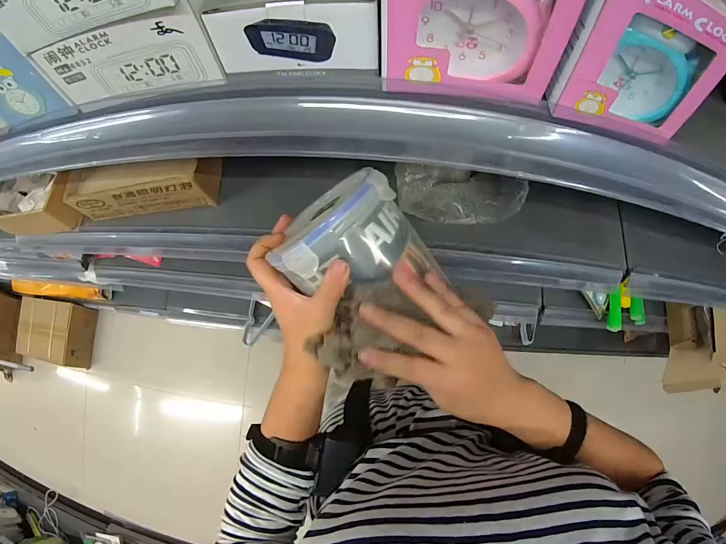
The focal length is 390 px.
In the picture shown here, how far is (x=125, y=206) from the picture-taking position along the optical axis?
528 mm

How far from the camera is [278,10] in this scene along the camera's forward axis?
0.625 feet

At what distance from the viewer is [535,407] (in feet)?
1.008

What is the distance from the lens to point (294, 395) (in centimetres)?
33.4

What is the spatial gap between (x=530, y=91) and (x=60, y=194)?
663 mm

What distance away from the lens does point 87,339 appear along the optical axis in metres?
1.235

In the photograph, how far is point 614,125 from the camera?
0.764ft

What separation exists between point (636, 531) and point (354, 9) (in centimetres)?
37.9

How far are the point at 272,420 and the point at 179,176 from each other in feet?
1.159

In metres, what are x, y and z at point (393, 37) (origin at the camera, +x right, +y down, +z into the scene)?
(0.021, -0.141, 0.202)

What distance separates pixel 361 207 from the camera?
1.022ft

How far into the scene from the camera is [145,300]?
1263mm

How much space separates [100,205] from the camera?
0.509m

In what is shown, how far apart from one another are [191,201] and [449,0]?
47.2 centimetres

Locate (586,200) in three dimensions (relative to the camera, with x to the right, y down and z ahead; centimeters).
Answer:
(34.7, -11.4, 52.5)

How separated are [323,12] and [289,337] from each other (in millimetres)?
264

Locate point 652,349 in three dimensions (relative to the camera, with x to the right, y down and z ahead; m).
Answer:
(1.110, 0.267, 1.148)
